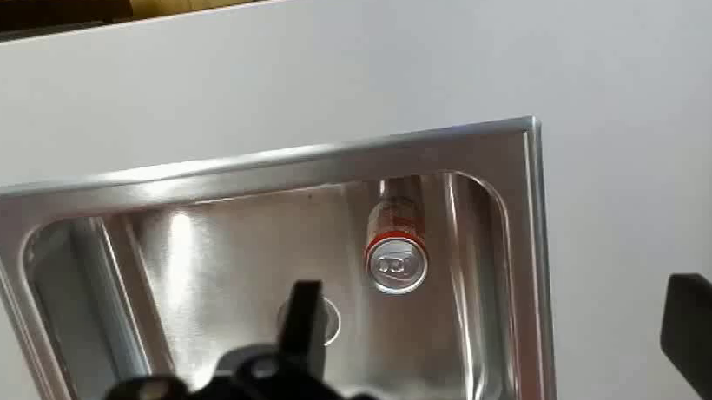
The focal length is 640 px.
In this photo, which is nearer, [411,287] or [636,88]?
[636,88]

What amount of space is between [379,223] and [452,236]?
0.087m

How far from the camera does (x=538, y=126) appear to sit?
48.8 cm

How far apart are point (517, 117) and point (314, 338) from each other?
39.0cm

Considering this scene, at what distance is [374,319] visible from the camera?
663mm

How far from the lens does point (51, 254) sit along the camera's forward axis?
586 mm

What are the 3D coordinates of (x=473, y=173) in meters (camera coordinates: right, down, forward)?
(0.093, -0.021, 0.500)

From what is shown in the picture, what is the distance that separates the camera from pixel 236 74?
1.635ft

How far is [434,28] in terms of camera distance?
47.5 centimetres

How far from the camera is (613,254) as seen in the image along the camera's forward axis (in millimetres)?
515

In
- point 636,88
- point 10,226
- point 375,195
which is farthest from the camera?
point 375,195

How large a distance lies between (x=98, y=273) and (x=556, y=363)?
44.3 centimetres

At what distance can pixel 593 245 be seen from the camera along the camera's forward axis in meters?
0.514

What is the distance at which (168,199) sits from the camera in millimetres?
536

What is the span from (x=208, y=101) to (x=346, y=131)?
0.359 ft

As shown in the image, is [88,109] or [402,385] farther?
[402,385]

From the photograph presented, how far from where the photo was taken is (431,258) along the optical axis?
0.632 metres

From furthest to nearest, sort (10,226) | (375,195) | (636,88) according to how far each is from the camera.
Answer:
(375,195) → (10,226) → (636,88)

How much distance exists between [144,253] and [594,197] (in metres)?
0.441

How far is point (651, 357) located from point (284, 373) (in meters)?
0.517

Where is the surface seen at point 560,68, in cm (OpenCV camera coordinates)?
(15.2, -9.7, 47.5)

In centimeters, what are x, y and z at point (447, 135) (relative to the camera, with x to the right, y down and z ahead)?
(7.1, -4.9, 49.4)

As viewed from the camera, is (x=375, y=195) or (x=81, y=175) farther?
(x=375, y=195)
